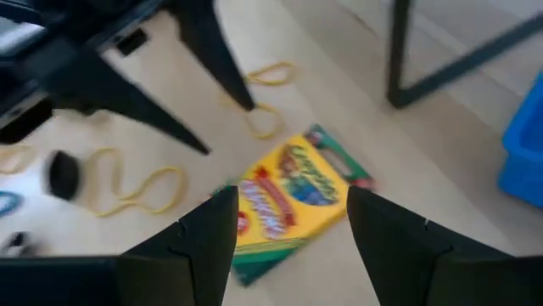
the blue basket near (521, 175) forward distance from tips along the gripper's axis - 3.3 centimetres
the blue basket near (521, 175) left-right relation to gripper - right
